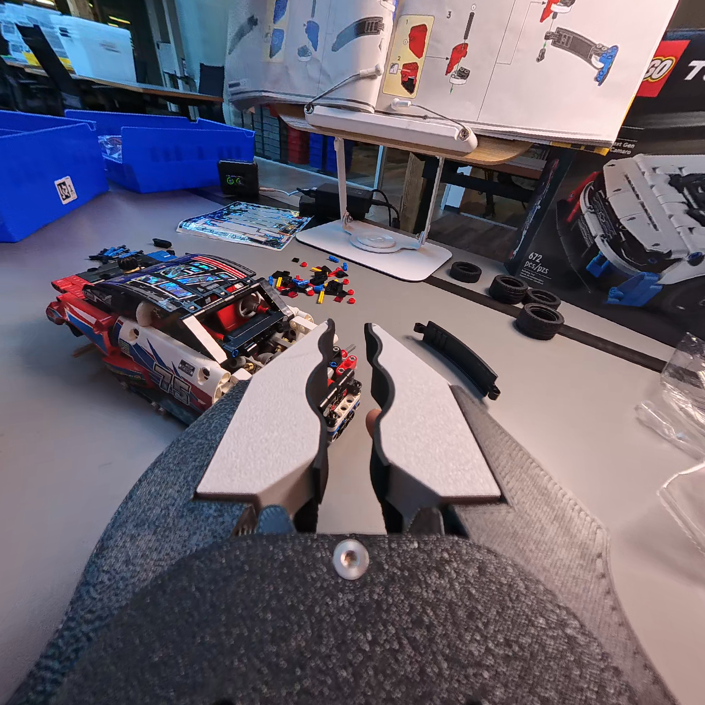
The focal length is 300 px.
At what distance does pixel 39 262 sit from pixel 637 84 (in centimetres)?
63.8

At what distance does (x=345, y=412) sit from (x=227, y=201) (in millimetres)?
575

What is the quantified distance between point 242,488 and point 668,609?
0.223 m

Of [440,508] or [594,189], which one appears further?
[594,189]

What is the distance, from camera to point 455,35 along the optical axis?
31.0cm

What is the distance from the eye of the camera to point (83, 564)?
13.6cm

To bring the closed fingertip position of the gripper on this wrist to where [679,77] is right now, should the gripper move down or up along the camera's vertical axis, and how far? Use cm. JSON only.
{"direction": "up", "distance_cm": 24.0}

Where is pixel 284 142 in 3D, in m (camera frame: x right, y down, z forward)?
(-1.099, -3.405, 4.799)

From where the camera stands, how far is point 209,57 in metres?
4.364

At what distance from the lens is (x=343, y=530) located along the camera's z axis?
0.159 metres

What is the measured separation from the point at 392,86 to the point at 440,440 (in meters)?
0.421

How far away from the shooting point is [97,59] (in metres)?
3.022

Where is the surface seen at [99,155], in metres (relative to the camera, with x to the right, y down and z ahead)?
(-0.433, -0.338, 0.506)

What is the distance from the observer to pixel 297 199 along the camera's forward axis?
0.655 meters

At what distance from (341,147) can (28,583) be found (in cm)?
50.5

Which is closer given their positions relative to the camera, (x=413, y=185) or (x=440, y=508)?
(x=440, y=508)

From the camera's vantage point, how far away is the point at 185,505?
0.061 m

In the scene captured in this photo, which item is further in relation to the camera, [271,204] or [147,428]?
[271,204]

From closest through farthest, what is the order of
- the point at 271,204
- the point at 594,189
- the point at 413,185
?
the point at 594,189
the point at 271,204
the point at 413,185

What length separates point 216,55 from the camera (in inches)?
170.09

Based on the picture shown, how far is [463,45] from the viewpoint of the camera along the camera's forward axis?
31.0cm

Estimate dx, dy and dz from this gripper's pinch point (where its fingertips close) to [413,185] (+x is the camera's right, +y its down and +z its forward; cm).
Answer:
(49.5, -134.0, 224.3)

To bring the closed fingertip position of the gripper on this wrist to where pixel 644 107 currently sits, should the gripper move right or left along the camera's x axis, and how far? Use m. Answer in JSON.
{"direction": "right", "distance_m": 0.291}

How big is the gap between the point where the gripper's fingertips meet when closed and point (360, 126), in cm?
32.6

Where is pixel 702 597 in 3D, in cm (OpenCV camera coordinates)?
(18.1, 12.7, 15.3)

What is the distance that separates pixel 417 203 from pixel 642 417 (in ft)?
8.403

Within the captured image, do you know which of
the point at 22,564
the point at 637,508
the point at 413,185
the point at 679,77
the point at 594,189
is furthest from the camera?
the point at 413,185
